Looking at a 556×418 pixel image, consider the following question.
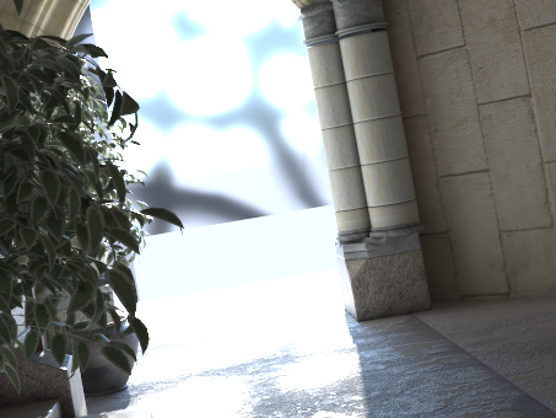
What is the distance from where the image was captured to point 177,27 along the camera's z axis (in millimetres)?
7726

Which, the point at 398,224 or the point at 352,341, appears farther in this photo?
the point at 398,224

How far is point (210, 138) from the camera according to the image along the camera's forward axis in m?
7.76

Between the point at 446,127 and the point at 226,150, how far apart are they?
214 centimetres

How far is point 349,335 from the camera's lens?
5.56 metres

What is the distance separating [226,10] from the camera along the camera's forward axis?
7746 millimetres

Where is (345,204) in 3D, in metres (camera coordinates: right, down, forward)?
(0.37, -0.03, 6.11)

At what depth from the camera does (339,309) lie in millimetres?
6562

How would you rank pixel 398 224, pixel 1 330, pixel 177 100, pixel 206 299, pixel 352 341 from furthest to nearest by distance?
pixel 206 299 → pixel 177 100 → pixel 398 224 → pixel 352 341 → pixel 1 330

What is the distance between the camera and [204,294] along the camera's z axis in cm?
865

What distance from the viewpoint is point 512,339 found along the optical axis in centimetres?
477

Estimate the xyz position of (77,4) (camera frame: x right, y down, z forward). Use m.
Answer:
(-1.12, -1.15, 6.00)

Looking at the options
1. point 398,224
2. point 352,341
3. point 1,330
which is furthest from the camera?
point 398,224

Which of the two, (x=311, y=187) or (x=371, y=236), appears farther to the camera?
(x=311, y=187)

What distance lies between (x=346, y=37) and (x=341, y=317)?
155 cm

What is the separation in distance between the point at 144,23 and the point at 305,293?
7.29ft

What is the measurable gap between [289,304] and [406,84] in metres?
1.77

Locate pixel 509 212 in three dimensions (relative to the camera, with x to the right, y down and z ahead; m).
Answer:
(1.20, 0.01, 5.88)

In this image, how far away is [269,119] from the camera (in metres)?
7.78

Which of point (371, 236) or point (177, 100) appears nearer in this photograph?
point (371, 236)

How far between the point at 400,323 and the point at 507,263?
2.33ft

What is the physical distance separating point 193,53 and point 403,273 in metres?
2.63

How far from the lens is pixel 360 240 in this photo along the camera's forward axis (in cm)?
609
